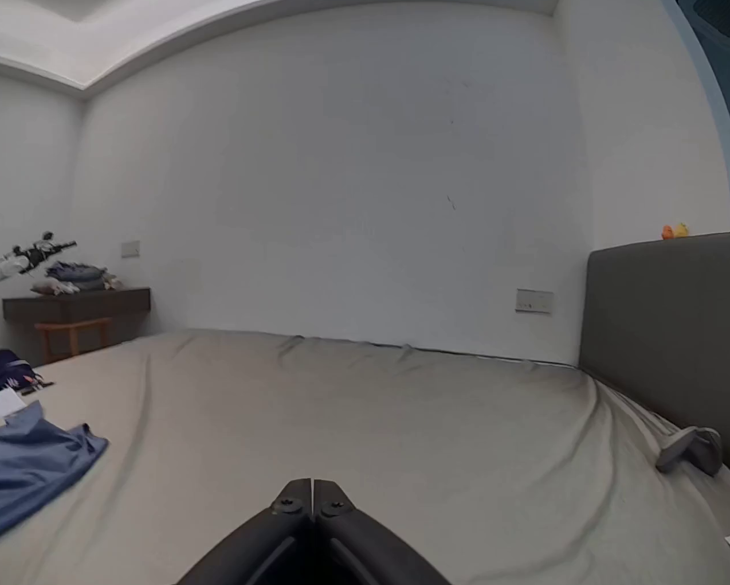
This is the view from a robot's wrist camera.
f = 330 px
Prompt: Find the real distance, not the image one, between the spot at pixel (95,111) and the spot at pixel (500,144). Give it in feet. Leave out the unit.
Response: 8.9

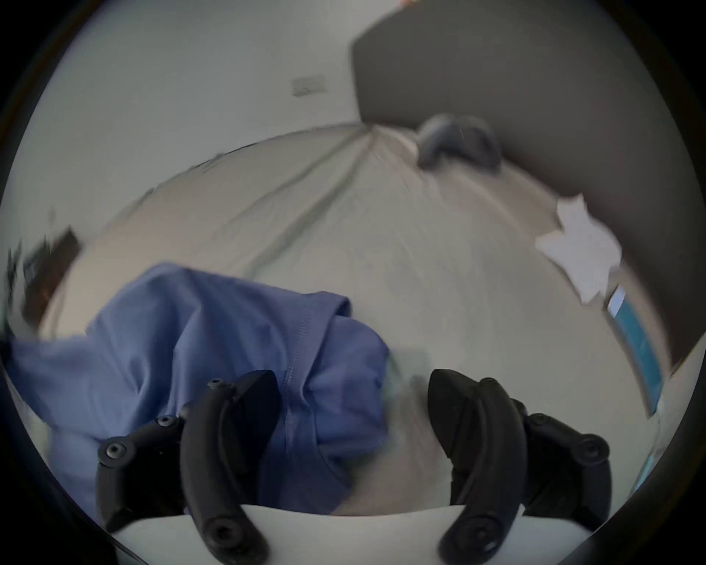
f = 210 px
Prompt: Find the real distance, not the image one, between the spot at pixel (231,272) and the spot at pixel (464,224). Give it in feet. Leave out the unit.
Response: 0.8

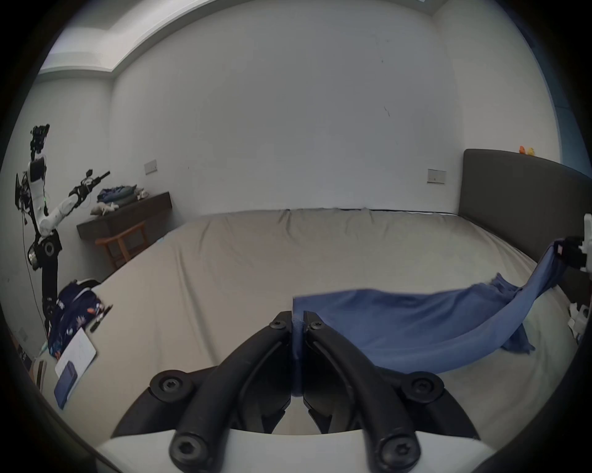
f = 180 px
Prompt: Find the real distance, not the image one, between the spot at pixel (176,358) and the spot at pixel (321,325). Give it in feet. Leave out the unit.
Response: 1.1

